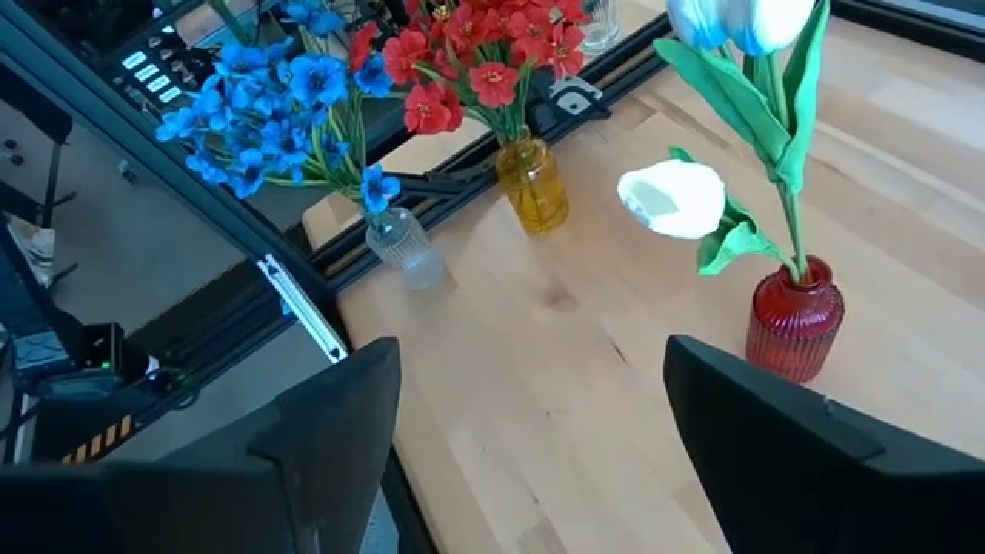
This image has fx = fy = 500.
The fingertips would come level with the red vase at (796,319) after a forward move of eight inches.
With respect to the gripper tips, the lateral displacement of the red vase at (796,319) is eight inches right.
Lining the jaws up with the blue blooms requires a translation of seven inches left and two inches up.
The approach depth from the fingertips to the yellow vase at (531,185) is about seventeen inches.
